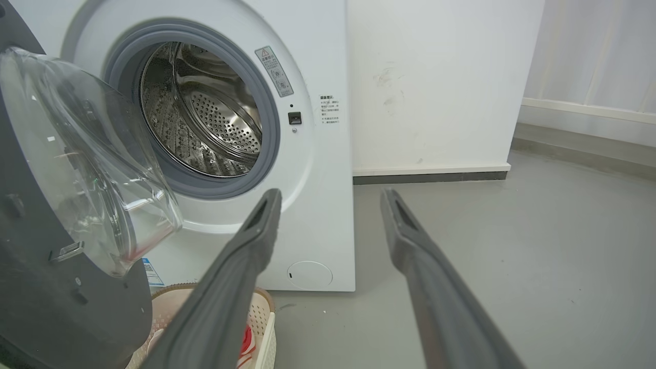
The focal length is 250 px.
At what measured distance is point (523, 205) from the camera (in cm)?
95.7

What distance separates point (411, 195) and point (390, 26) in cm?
64.8

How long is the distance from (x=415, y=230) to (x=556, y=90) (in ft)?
5.74

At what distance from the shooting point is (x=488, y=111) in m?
1.00

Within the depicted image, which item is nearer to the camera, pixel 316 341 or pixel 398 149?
pixel 316 341

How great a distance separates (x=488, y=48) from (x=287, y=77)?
861mm

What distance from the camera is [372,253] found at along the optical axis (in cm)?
82.4

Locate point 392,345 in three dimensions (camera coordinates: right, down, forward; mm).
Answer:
(153, 375, 575)

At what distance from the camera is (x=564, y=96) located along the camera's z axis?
50.63 inches

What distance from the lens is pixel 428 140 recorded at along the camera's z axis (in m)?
1.06

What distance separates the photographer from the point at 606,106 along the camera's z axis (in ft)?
4.08

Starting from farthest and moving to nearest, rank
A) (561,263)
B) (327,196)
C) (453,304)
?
(561,263) → (327,196) → (453,304)

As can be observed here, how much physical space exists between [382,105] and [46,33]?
0.93 m

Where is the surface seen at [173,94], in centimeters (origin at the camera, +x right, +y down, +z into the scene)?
(-50.0, -29.0, 82.7)

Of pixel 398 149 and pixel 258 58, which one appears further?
pixel 398 149

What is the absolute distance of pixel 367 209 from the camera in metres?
1.02

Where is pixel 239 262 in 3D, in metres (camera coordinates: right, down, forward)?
(-0.026, 0.025, 0.078)

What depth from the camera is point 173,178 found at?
22.07 inches

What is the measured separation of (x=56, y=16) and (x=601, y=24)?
1.93 meters

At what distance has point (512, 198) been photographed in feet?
3.31

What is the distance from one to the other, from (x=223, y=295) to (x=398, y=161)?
111.3 cm

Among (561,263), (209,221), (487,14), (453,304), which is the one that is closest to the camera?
(453,304)
